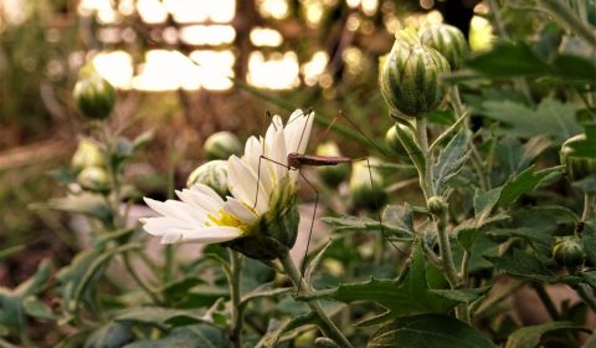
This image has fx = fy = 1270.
The distance of the white daisy flower @ (242, 187) from the green leaf @ (397, 292) is about 3.9cm.
Seen from the camera, the white daisy flower @ (242, 187) lies at a depth of 25.7cm.
The photo places the green flower bud @ (412, 77) at a depth of 25.5cm.
A gripper closing on the green flower bud @ (412, 77) needs an opening of about 1.4cm.
